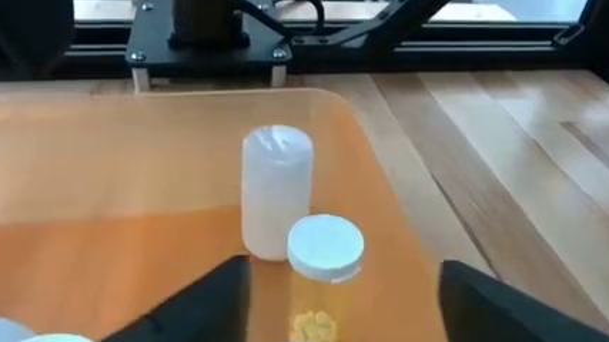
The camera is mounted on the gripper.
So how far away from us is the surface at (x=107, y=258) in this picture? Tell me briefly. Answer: The surface at (x=107, y=258) sits 22.3 centimetres from the camera.
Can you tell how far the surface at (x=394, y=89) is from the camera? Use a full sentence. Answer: As far as I can tell, the surface at (x=394, y=89) is 39.0 centimetres from the camera.
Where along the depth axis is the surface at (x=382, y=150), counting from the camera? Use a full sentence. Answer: The surface at (x=382, y=150) appears at a camera distance of 31.6 centimetres.
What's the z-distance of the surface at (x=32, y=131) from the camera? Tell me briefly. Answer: The depth of the surface at (x=32, y=131) is 21.7 centimetres.
